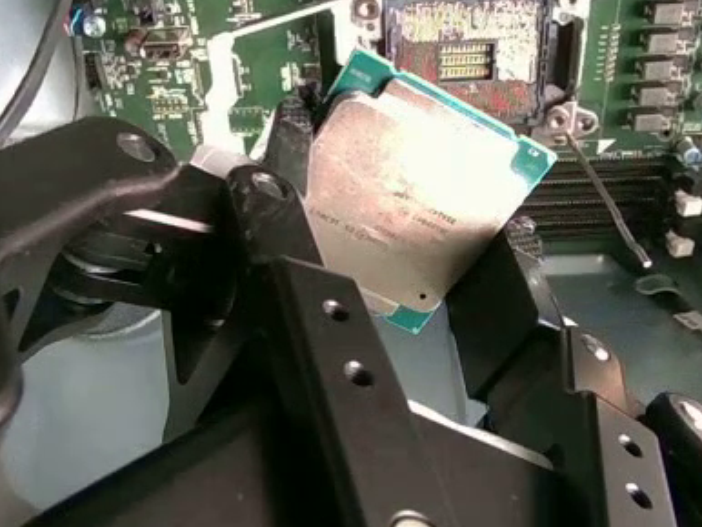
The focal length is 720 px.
farther from camera: the cpu at [404, 193] than point [515, 471]? Yes or no?

Yes.

Estimate the true distance between the cpu at [404, 193] and point [515, 471]. Round it. Use a full sentence.

The vector from the cpu at [404, 193] to point [515, 471] has a length of 7 centimeters.

Need depth of point [470, 275] from the camera. Round it. Use a full sentence.

The distance between the camera and point [470, 275] comes out to 15 centimeters.

closest to cam between point [219, 518] and point [113, 337]? Use a full sentence.

Between point [219, 518] and point [113, 337], the one that comes first in depth is point [219, 518].

how far away is point [111, 28] from the camera in this shot
Round it. Use a full sentence.

From the viewpoint of this photo, point [111, 28] is 26 centimeters away.

